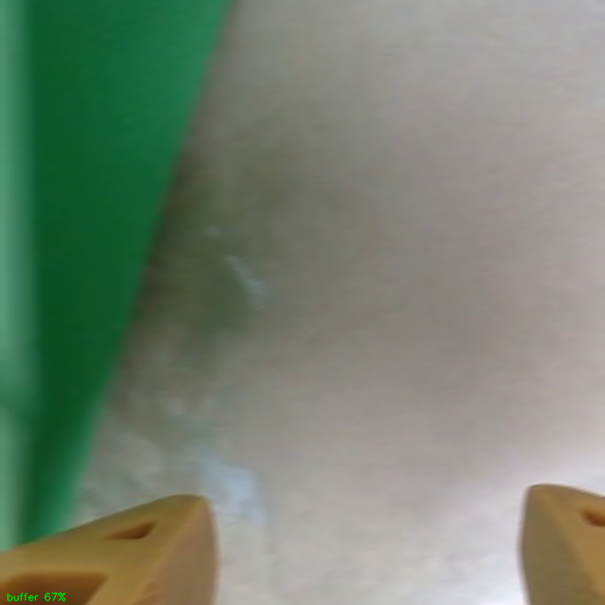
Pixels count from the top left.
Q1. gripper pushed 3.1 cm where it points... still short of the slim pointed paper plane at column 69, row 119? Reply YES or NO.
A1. YES.

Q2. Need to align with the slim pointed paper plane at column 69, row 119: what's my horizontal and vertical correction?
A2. 6.0 cm left and 3.8 cm up.

